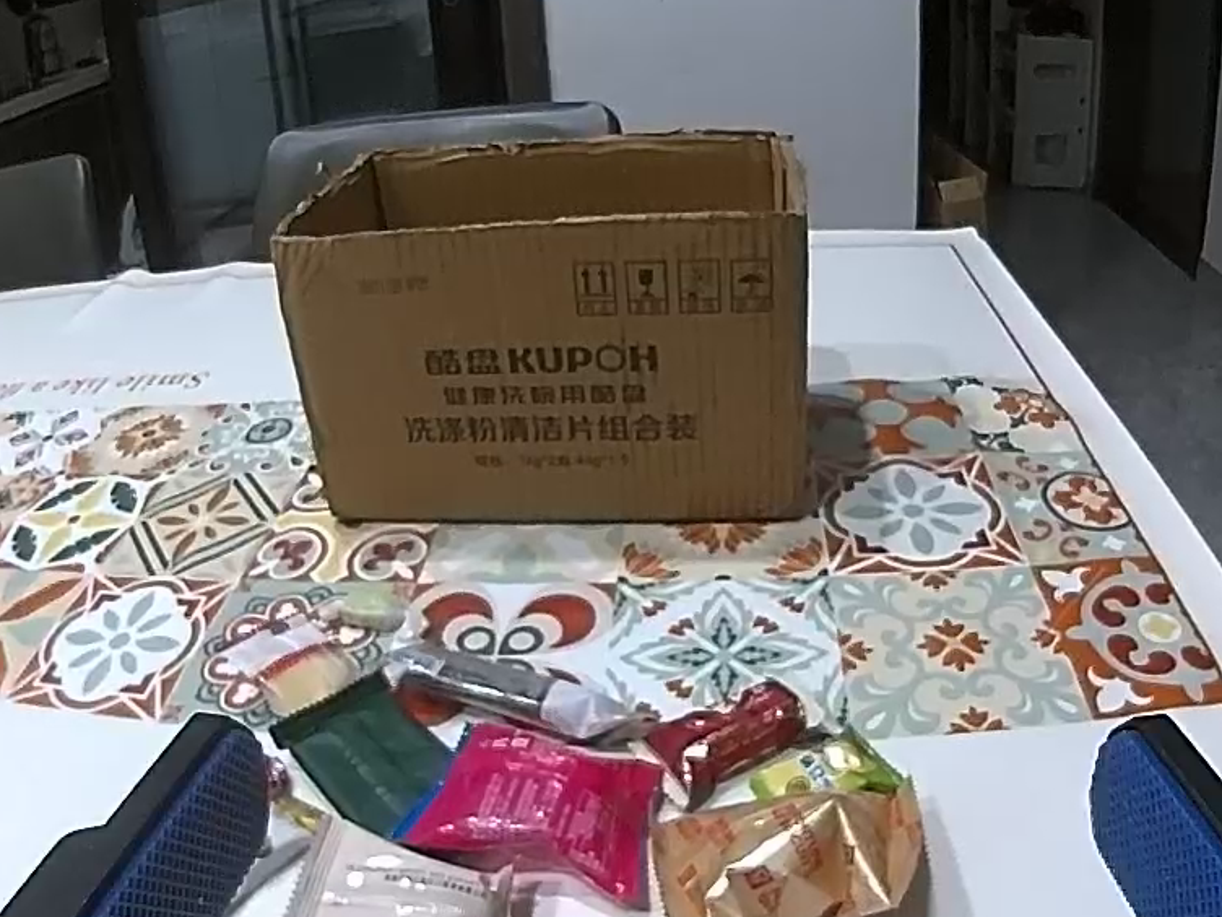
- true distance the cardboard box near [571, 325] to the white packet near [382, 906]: 24.5 cm
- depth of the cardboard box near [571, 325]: 41.7 cm
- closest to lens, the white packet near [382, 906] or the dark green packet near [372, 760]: The white packet
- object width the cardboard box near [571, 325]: 22.8 cm
